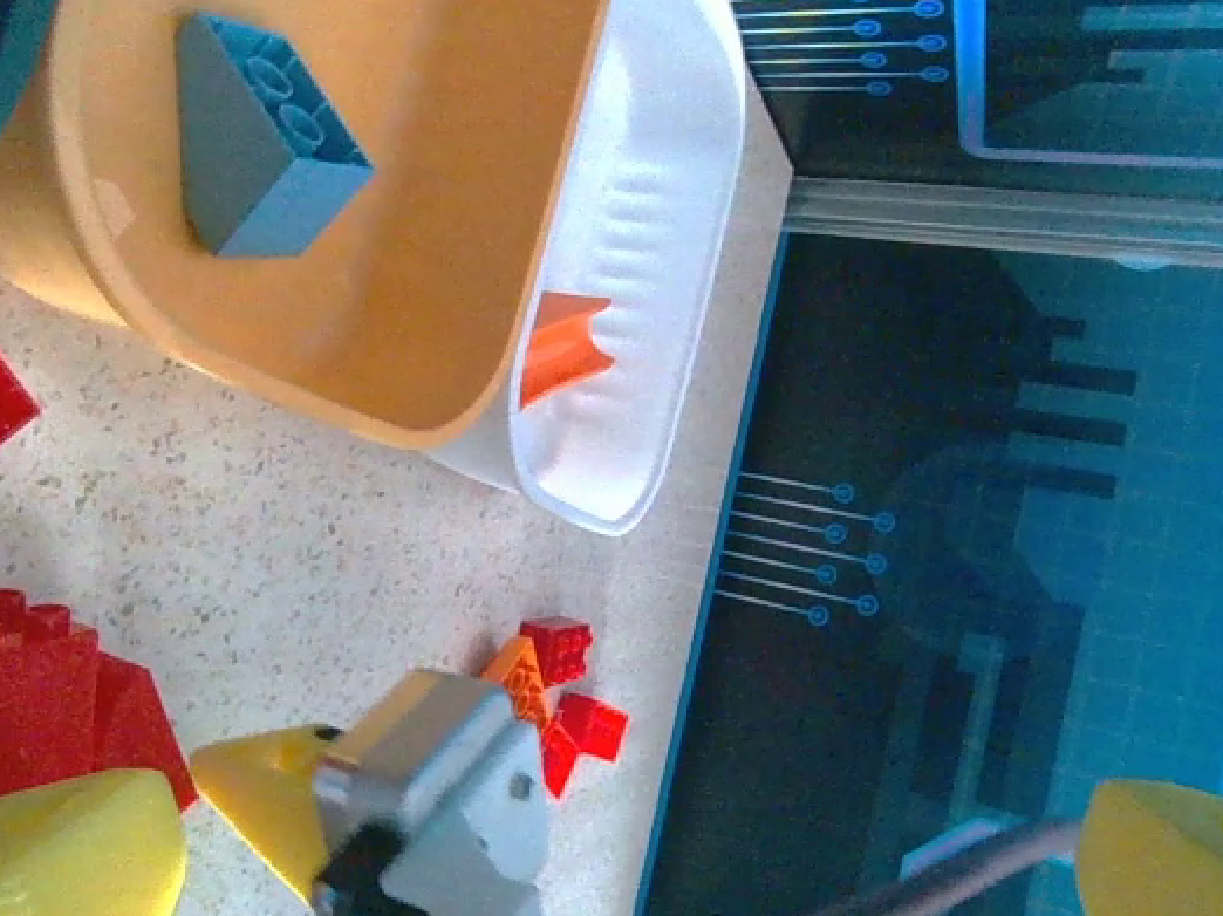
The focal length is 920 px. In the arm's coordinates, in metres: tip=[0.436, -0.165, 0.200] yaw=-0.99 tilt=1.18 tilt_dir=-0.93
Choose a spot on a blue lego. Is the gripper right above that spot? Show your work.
Blue lego: pixel (265, 134)
Spot straight below the gripper: left of the image
Offset right in the image ≈ 0.123 m
Offset up in the image ≈ 0.058 m
Image right, in the arm's axes = (cos(yaw), sin(yaw)) = (cos(-0.99), sin(-0.99)) = (0.549, -0.836)
Image up, in the arm's axes = (-sin(yaw), cos(yaw)) = (0.836, 0.549)
Move = offset right × image right + offset up × image up = 0.123 × (0.549, -0.836) + 0.058 × (0.836, 0.549) = (0.116, -0.071) m
New position = tip + move = (0.436, -0.165) + (0.116, -0.071) = (0.552, -0.236) m
Length of the move = √(0.116² + (-0.071)²) = 0.136 m
Lined up (within 0.02 m)? 0.136 ≥ 0.02, so no
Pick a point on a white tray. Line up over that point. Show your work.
White tray: pixel (671, 230)
Spot straight below the gripper: left of the image
Offset right in the image ≈ 0.378 m
Offset up in the image ≈ 0.001 m
Image right, in the arm's axes = (cos(yaw), sin(yaw)) = (cos(-0.99), sin(-0.99)) = (0.549, -0.836)
Image up, in the arm's axes = (-sin(yaw), cos(yaw)) = (0.836, 0.549)
Move = offset right × image right + offset up × image up = 0.378 × (0.549, -0.836) + 0.001 × (0.836, 0.549) = (0.208, -0.315) m
New position = tip + move = (0.436, -0.165) + (0.208, -0.315) = (0.644, -0.480) m
Length of the move = √(0.208² + (-0.315)²) = 0.377 m
Lined up already (within 0.02 m)? 0.377 ≥ 0.02, so no
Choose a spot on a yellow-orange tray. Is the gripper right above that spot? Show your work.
Yellow-orange tray: pixel (427, 275)
Spot straight below the gripper: left of the image
Offset right in the image ≈ 0.188 m
Offset up in the image ≈ 0.011 m
Image right, in the arm's axes = (cos(yaw), sin(yaw)) = (cos(-0.99), sin(-0.99)) = (0.549, -0.836)
Image up, in the arm's axes = (-sin(yaw), cos(yaw)) = (0.836, 0.549)
Move = offset right × image right + offset up × image up = 0.188 × (0.549, -0.836) + 0.011 × (0.836, 0.549) = (0.112, -0.151) m
New position = tip + move = (0.436, -0.165) + (0.112, -0.151) = (0.548, -0.316) m
Length of the move = √(0.112² + (-0.151)²) = 0.188 m
Lined up (within 0.02 m)? 0.188 ≥ 0.02, so no
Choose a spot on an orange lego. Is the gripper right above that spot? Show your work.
Orange lego: pixel (568, 350)
Spot straight below the gripper: left of the image
Offset right in the image ≈ 0.293 m
Offset up in the image ≈ -0.042 m
Image right, in the arm's axes = (cos(yaw), sin(yaw)) = (cos(-0.99), sin(-0.99)) = (0.549, -0.836)
Image up, in the arm's axes = (-sin(yaw), cos(yaw)) = (0.836, 0.549)
Move = offset right × image right + offset up × image up = 0.293 × (0.549, -0.836) + (-0.042) × (0.836, 0.549) = (0.126, -0.268) m
New position = tip + move = (0.436, -0.165) + (0.126, -0.268) = (0.562, -0.433) m
Length of the move = √(0.126² + (-0.268)²) = 0.296 m
Lined up (within 0.02 m)? 0.296 ≥ 0.02, so no
